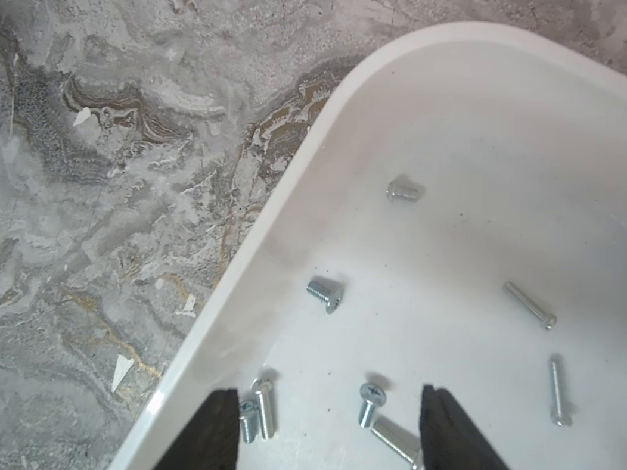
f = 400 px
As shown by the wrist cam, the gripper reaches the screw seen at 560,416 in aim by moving down.
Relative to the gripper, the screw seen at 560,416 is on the right.
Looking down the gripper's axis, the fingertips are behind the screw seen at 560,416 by 4.6 centimeters.
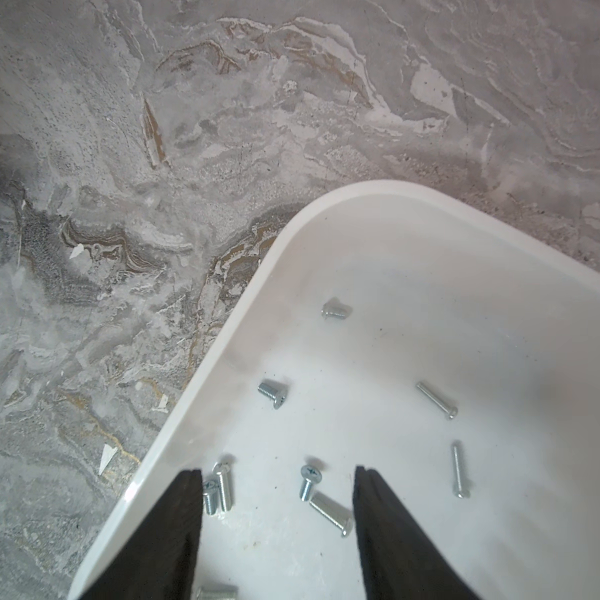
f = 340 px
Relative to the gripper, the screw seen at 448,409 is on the right.
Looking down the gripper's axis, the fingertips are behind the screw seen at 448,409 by 7.4 centimeters.
